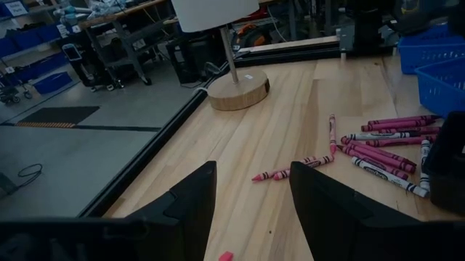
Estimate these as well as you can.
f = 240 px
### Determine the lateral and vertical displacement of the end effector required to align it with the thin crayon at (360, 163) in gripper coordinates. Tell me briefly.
Shift 14.8 centimeters right and 8.1 centimeters down.

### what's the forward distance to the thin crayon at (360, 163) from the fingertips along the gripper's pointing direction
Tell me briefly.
Around 16.7 centimeters to go.

